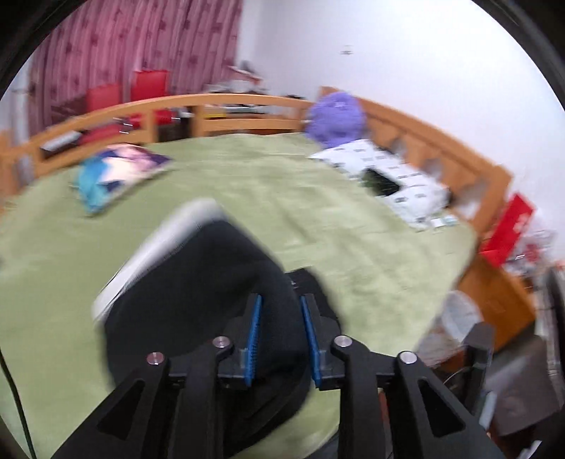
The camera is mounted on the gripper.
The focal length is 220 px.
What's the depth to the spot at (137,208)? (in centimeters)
53.6 centimeters
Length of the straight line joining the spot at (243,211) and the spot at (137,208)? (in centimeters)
32.3 centimeters
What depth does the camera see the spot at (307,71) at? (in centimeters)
136.3 centimeters
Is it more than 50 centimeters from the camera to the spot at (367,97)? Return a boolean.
True
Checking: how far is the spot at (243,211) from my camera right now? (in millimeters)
604 millimeters
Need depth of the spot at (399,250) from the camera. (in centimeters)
59.1 centimeters
